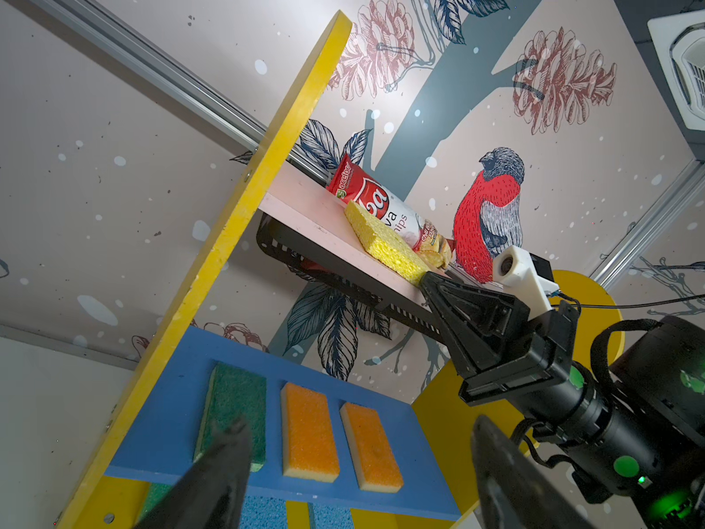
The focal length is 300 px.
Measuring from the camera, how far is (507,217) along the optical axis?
64.0cm

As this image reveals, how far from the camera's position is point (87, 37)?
0.327 meters

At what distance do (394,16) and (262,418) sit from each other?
1.812 ft

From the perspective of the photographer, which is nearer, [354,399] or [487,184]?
[354,399]

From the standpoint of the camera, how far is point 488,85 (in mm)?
513

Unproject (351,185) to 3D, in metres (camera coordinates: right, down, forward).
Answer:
(-0.001, -0.107, 0.426)

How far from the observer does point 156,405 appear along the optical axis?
0.328 metres

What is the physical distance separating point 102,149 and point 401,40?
452mm

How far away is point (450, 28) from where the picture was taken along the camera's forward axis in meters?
0.460

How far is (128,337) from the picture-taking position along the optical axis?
524 millimetres

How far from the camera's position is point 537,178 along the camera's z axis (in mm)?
617

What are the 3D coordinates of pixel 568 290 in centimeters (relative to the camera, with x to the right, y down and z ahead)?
(35.6, 4.0, 48.0)

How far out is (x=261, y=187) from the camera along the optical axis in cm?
19.6

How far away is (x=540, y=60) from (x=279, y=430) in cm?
70.6

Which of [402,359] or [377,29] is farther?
[402,359]

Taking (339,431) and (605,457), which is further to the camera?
(339,431)

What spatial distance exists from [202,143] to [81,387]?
36.9 centimetres

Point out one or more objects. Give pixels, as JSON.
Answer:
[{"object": "black slotted basket", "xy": [350, 285]}]
